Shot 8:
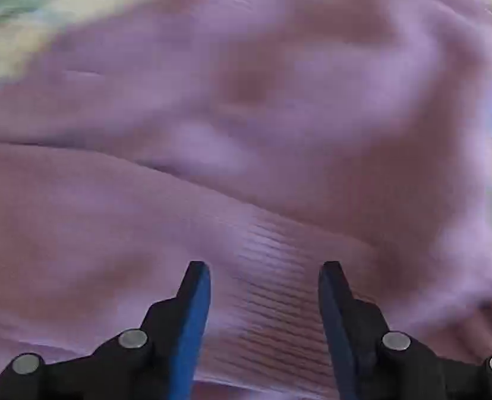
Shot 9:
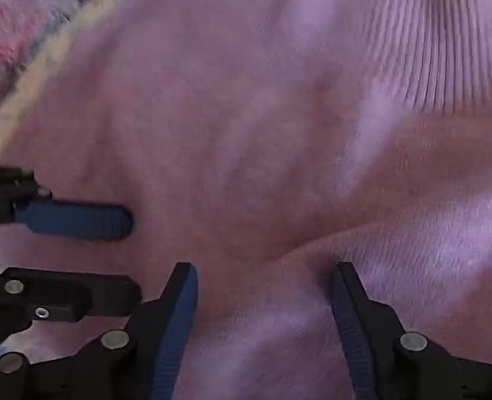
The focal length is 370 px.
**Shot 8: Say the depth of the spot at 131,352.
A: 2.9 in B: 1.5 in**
A

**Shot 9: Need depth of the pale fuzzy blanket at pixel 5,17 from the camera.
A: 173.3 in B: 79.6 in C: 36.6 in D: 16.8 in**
D

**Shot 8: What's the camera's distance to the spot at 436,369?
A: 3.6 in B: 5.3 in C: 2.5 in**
C

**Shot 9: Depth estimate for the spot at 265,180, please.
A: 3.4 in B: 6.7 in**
B

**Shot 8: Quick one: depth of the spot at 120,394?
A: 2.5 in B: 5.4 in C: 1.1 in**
A

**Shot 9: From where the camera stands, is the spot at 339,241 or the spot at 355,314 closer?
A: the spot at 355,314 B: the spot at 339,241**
A

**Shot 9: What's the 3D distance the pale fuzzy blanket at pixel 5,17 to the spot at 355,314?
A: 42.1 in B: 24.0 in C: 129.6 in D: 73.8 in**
B

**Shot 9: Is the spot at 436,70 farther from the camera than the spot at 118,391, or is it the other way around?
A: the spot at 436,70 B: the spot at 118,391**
A

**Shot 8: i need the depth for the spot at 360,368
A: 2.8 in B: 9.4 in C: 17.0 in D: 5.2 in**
A

